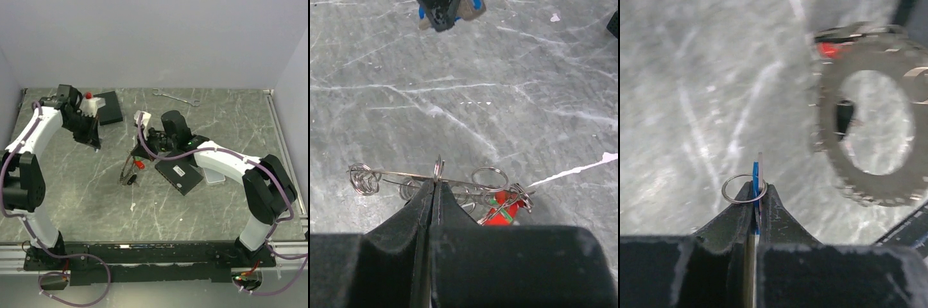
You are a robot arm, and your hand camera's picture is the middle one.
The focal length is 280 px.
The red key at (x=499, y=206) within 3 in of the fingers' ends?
No.
